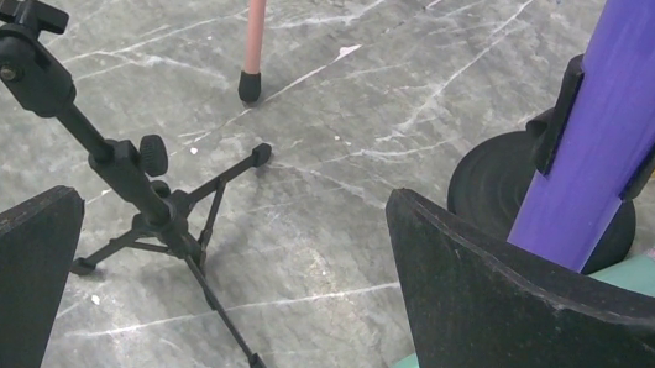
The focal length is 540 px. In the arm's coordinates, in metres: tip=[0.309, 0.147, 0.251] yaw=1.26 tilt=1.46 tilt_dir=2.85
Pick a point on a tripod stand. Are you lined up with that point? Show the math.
Tripod stand: at (12, 56)
Where the gripper would land if it went straight down: (326, 365)
Gap right in the image ≈ -0.087 m
Gap up in the image ≈ 0.071 m
Image right, in the arm's axes = (cos(yaw), sin(yaw)) = (cos(1.26), sin(1.26)) = (0.306, 0.952)
Image up, in the arm's axes = (-sin(yaw), cos(yaw)) = (-0.952, 0.306)
Move = gap right × image right + gap up × image up = -0.087 × (0.306, 0.952) + 0.071 × (-0.952, 0.306) = (-0.094, -0.061) m
New position = tip + move = (0.309, 0.147) + (-0.094, -0.061) = (0.215, 0.086) m
Distance to move = √((-0.094)² + (-0.061)²) = 0.112 m
Lined up (within 0.02 m)? 0.112 ≥ 0.02, so no
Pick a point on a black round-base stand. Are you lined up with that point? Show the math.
Black round-base stand: at (493, 173)
Where the gripper would land if it went straight down: (326, 365)
Gap right in the image ≈ 0.129 m
Gap up in the image ≈ 0.117 m
Image right, in the arm's axes = (cos(yaw), sin(yaw)) = (cos(1.26), sin(1.26)) = (0.306, 0.952)
Image up, in the arm's axes = (-sin(yaw), cos(yaw)) = (-0.952, 0.306)
Move = gap right × image right + gap up × image up = 0.129 × (0.306, 0.952) + 0.117 × (-0.952, 0.306) = (-0.072, 0.159) m
New position = tip + move = (0.309, 0.147) + (-0.072, 0.159) = (0.237, 0.306) m
Distance to move = √((-0.072)² + 0.159²) = 0.175 m
Lined up (within 0.02 m)? 0.175 ≥ 0.02, so no
